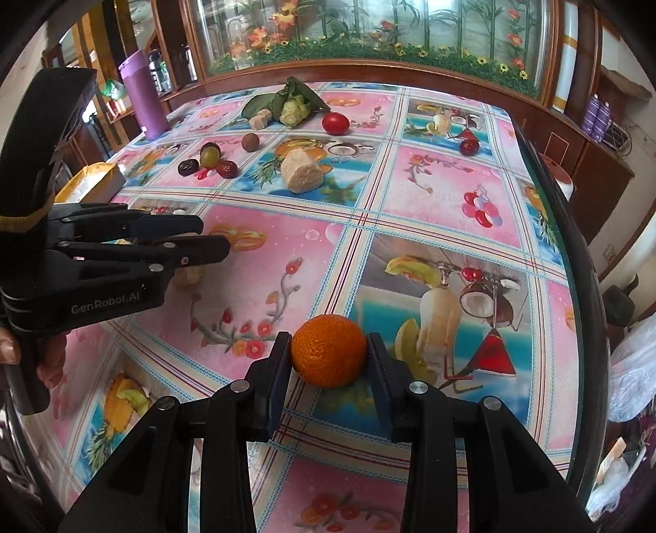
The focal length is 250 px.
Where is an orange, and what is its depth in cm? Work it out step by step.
Position in the image: (329, 347)
Endpoints: (290, 351), (367, 351)
Span in the image = 367 − 290 = 77 px
True span ≈ 3.4 cm
Depth = focal length × true span / span in the image = 250 × 3.4 / 77 = 11.0 cm
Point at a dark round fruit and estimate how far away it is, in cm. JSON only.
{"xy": [187, 167], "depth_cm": 24.9}
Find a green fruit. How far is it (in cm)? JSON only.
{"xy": [210, 154], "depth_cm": 24.2}
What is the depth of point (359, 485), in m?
0.088
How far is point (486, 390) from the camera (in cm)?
10.7
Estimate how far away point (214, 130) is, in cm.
34.0
